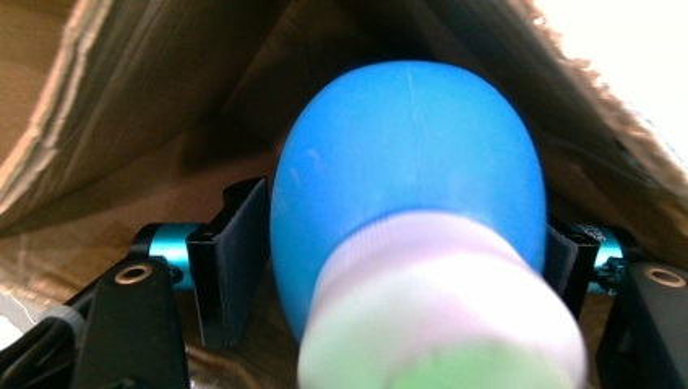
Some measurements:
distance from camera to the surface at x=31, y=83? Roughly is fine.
Its depth is about 11 cm.
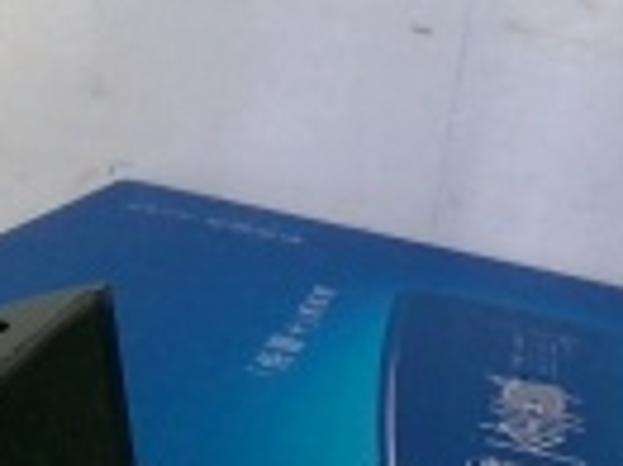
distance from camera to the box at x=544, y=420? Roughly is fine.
Its depth is about 19 cm.
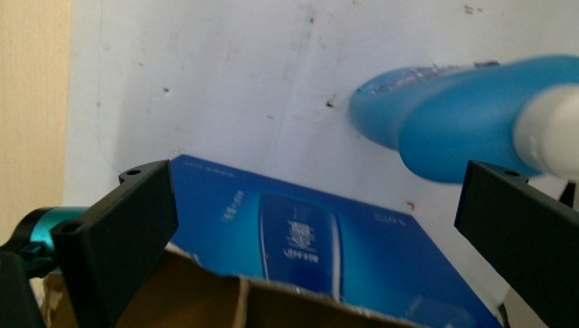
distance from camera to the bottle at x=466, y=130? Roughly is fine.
Its depth is about 12 cm.
